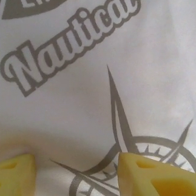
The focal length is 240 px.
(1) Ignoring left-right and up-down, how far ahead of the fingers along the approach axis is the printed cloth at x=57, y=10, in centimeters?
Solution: I'd say 2.9cm.
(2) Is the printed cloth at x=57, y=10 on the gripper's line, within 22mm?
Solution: No.
